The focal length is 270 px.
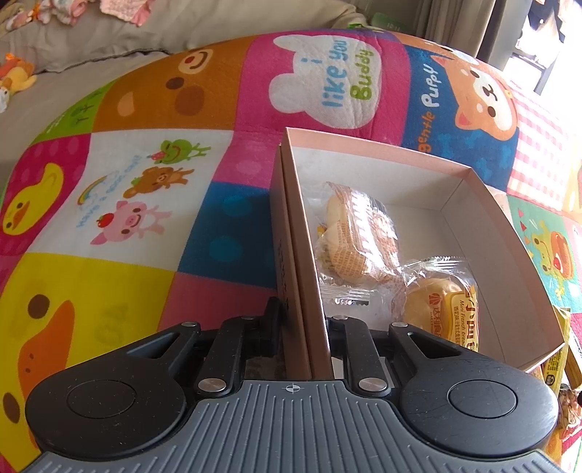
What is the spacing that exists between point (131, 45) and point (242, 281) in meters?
1.00

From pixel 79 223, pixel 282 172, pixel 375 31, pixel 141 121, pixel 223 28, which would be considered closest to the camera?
pixel 282 172

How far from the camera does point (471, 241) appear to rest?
217mm

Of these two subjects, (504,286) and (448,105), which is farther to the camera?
(448,105)

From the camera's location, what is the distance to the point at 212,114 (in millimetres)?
275

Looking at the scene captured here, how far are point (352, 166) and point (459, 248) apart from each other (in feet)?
0.45

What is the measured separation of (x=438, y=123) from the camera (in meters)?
0.28

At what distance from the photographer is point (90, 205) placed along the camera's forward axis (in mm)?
214

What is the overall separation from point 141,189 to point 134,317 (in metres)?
0.14

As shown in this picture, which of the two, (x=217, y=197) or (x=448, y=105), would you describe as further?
(x=448, y=105)

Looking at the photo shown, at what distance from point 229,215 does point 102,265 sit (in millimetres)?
109

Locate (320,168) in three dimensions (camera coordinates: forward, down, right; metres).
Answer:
(0.206, -0.057, 0.022)

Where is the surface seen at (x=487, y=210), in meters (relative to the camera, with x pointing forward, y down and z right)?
(0.195, -0.027, 0.174)

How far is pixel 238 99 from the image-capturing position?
0.27 m

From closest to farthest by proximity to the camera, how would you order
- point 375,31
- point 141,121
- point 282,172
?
point 282,172, point 141,121, point 375,31

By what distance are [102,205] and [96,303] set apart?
0.11 meters

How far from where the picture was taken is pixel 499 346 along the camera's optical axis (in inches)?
6.31

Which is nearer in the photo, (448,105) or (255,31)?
(448,105)

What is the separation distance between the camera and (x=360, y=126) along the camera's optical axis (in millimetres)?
287

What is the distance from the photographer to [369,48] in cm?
26.7

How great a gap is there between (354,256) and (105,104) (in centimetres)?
35.5

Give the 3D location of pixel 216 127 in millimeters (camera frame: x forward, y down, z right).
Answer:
(282, -130, -87)

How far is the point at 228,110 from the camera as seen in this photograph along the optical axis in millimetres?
276
